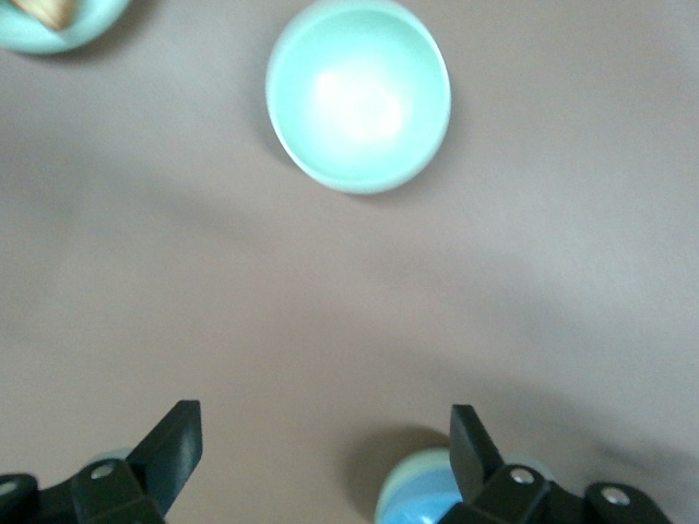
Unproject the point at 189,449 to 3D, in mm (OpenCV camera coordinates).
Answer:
(-55, 61, 141)

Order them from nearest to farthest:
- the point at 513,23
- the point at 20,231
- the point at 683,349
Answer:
the point at 513,23 < the point at 20,231 < the point at 683,349

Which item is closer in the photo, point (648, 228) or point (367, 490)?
point (648, 228)

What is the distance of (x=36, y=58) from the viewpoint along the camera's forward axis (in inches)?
14.15

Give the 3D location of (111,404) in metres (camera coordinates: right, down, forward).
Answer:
(-0.248, 0.142, 0.431)

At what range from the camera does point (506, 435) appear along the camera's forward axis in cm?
44.1

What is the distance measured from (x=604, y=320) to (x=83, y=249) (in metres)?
0.506

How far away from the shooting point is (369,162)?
35.6cm

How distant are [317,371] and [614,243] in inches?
12.26

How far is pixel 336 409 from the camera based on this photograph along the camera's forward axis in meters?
0.434

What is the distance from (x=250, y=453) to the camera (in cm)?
44.5

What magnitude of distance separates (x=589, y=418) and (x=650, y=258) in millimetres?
175

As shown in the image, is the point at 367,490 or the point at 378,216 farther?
the point at 367,490

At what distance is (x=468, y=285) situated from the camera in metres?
0.406

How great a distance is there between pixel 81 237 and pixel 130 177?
7.6 cm

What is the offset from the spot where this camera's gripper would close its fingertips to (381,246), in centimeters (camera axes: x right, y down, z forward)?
(3.7, -8.1, 23.3)

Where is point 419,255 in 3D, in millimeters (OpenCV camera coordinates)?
(63, -10, 399)

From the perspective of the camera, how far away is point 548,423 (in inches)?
17.25

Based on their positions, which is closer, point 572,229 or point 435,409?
point 572,229

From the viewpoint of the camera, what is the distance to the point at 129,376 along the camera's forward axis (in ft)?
1.392

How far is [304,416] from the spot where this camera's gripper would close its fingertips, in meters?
0.289

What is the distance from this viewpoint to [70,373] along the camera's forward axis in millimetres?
424

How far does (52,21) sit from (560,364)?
21.27 inches

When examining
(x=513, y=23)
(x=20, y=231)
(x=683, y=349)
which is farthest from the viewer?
(x=683, y=349)

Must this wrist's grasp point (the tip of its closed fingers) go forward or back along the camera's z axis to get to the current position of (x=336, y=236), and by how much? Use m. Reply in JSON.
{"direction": "forward", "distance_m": 0.231}

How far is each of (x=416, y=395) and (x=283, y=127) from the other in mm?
287

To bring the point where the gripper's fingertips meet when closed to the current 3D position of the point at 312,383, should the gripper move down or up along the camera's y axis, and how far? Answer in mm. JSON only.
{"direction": "down", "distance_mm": 56}
